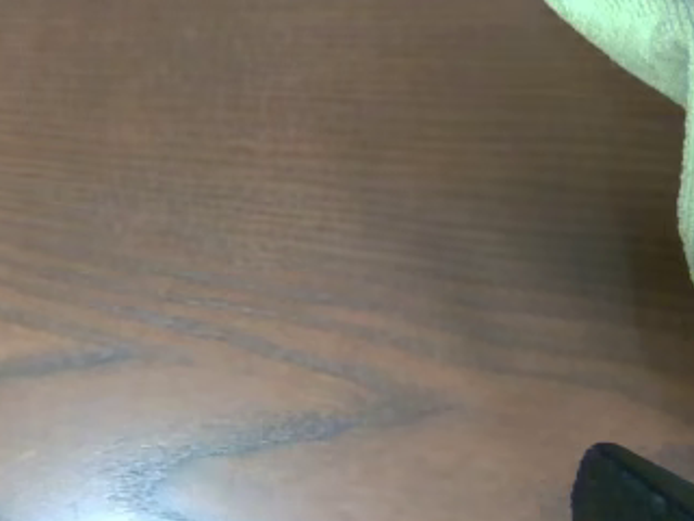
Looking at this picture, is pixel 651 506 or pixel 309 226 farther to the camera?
pixel 309 226

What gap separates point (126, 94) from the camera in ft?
0.892

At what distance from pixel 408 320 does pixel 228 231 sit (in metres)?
0.072

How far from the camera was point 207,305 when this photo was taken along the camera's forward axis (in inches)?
9.91

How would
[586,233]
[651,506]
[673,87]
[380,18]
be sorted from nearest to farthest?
[651,506] → [673,87] → [586,233] → [380,18]

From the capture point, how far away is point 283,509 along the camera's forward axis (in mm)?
235

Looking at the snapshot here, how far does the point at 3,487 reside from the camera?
24.4cm

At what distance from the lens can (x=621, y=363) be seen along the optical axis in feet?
0.775

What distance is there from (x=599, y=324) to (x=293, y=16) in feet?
0.508

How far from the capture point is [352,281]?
24.9 cm

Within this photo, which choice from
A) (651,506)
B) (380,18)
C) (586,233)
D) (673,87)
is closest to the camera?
(651,506)

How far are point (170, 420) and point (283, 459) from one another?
4.2 centimetres

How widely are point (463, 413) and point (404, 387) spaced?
0.020m

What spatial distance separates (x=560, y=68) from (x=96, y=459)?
0.700ft

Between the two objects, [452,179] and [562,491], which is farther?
[452,179]

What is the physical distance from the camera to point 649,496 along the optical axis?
0.285 ft

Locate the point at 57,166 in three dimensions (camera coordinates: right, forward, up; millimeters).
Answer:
(-117, 269, 38)

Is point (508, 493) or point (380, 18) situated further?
point (380, 18)

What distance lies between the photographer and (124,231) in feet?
0.855

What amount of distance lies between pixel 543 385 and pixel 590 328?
0.023 meters

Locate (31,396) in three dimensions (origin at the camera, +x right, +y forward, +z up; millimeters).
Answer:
(-119, 250, -52)

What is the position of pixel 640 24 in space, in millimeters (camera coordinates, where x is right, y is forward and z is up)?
(83, 218, 68)

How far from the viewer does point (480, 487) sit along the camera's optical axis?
0.232 meters
